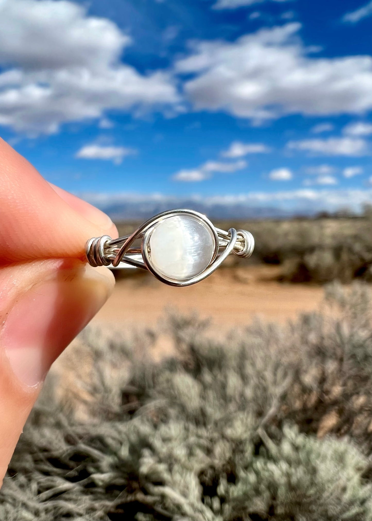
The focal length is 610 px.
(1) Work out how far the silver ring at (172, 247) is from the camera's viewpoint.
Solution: Maybe 70 mm.
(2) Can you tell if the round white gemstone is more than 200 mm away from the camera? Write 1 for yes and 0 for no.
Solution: 0
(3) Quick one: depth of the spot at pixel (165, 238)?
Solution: About 69 mm.
